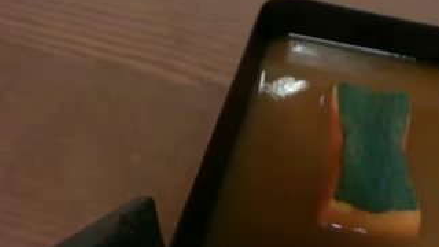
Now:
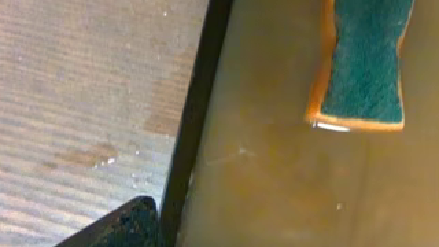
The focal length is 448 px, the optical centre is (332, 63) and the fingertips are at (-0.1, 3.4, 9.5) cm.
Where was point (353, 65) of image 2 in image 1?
[362, 158]
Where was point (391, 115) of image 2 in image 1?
[406, 203]
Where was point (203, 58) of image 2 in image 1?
[211, 160]
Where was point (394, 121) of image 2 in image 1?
[410, 208]
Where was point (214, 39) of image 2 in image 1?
[224, 144]
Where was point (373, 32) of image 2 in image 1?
[378, 133]
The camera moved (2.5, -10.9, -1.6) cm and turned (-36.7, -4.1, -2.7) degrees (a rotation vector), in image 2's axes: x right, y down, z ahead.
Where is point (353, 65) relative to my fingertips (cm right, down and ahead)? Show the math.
In image 1: (362, 158)
Lens distortion: small
With the camera's turn undone = (362, 158) rotated by (36.7, 4.1, 2.7) degrees = (402, -141)
Shift in y = -141 − 65 = -206 px
Pixels from centre = -141 − 63 = -204 px
Depth = (focal length × move down − pixels from centre × move ahead) ÷ shift = (448 × (-10.9) − (-204) × (-1.6)) ÷ (-206) = (-4883.2 − 326.4) ÷ (-206) = -5209.6 ÷ (-206) = 25.3 cm
Right of the camera = (x − centre x) × depth ÷ focal length = (353 − 332) × 25.3 ÷ 448 = 1.2 cm
Down from the camera = (y − centre y) × depth ÷ focal length = (65 − 63) × 25.3 ÷ 448 = 0.1 cm
Offset = (right, down, depth) − fingertips = (1.2, 0.1, 25.3) − (-0.1, 3.4, 9.5) = (1.3, -3.3, 15.8) cm
Between the fingers? no
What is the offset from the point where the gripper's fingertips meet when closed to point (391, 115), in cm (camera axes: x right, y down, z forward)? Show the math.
In image 1: (406, 203)
Lens distortion: small
With the camera's turn undone = (406, 203) rotated by (36.7, 4.1, 2.7) degrees = (442, -90)
Shift in y = -90 − 115 = -205 px
Pixels from centre = -90 − 63 = -153 px
Depth = (focal length × move down − pixels from centre × move ahead) ÷ shift = (448 × (-10.9) − (-153) × (-1.6)) ÷ (-205) = (-4883.2 − 244.8) ÷ (-205) = -5128 ÷ (-205) = 25.0 cm
Right of the camera = (x − centre x) × depth ÷ focal length = (391 − 332) × 25.0 ÷ 448 = 3.3 cm
Down from the camera = (y − centre y) × depth ÷ focal length = (115 − 63) × 25.0 ÷ 448 = 2.9 cm
Offset = (right, down, depth) − fingertips = (3.3, 2.9, 25.0) − (-0.1, 3.4, 9.5) = (3.4, -0.5, 15.5) cm
Between the fingers? no
